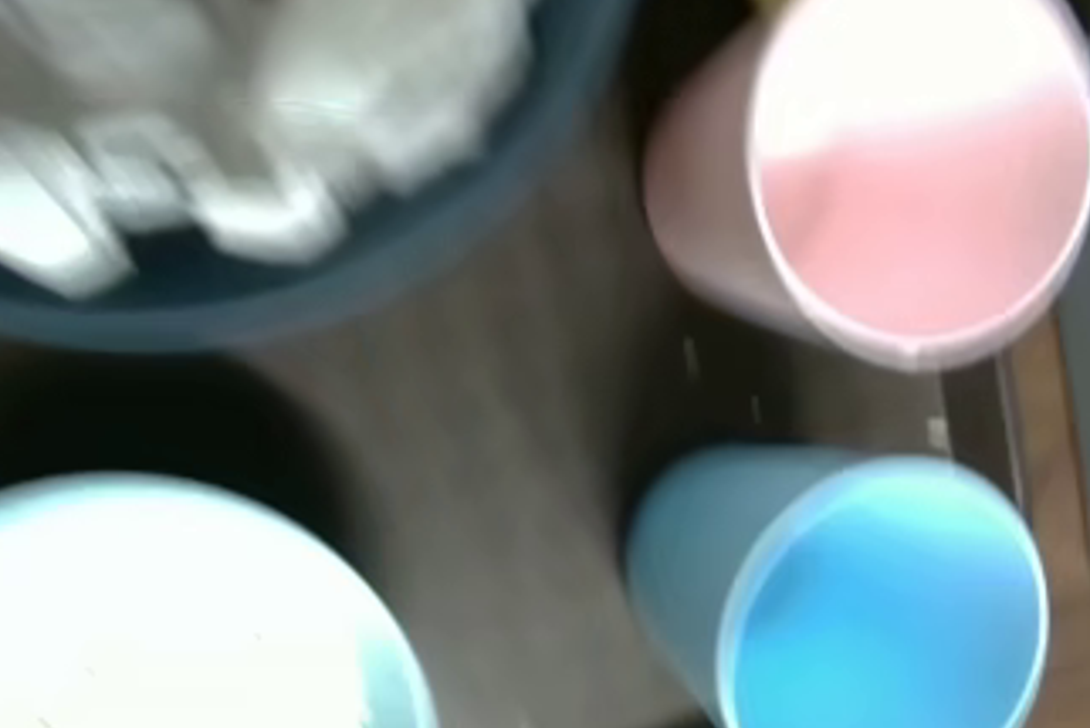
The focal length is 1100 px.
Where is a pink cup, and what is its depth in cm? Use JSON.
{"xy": [878, 137], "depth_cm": 25.6}
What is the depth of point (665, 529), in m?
0.27
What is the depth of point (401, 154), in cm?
21.1
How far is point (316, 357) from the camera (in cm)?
26.0
